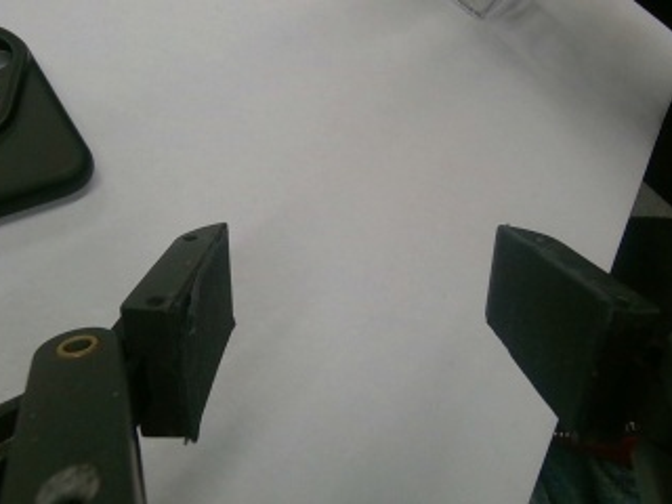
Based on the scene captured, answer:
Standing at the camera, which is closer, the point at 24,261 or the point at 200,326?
the point at 200,326

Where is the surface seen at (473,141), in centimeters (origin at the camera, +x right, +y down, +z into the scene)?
(7.8, -6.3, 26.4)

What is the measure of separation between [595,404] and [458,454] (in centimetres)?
10.8

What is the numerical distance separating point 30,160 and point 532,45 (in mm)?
339

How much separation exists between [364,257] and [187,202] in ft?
0.251

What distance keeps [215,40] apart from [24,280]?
0.146 meters

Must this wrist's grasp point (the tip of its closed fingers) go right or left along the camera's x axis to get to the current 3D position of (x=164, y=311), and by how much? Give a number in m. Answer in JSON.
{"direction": "left", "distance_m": 0.031}

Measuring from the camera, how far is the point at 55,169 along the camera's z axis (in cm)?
15.2

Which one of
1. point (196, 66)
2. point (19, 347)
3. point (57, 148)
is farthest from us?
point (196, 66)

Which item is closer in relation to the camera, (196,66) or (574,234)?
(196,66)

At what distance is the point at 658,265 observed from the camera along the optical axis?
0.932 ft

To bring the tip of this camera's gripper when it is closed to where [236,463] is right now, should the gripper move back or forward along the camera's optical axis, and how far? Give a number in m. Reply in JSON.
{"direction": "forward", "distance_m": 0.030}

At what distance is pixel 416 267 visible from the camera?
0.676 ft

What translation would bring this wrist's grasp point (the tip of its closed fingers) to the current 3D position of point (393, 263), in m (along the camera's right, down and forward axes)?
(0.020, 0.003, 0.090)

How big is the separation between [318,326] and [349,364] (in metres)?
0.018

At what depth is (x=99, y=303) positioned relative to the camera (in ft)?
0.483

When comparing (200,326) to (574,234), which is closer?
(200,326)

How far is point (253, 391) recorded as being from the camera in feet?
0.504

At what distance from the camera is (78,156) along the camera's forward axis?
15.8cm

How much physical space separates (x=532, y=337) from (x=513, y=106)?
0.244 meters

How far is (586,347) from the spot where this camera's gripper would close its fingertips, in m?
0.053

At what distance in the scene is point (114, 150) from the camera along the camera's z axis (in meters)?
0.175

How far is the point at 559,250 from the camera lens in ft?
0.299

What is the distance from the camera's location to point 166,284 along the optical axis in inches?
3.06

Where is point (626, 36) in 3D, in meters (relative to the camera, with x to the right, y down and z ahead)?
(0.258, -0.191, 0.414)

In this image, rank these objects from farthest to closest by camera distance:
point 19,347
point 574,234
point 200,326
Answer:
point 574,234 > point 19,347 > point 200,326

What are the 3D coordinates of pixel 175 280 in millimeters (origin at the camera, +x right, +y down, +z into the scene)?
(-28, 5, 79)
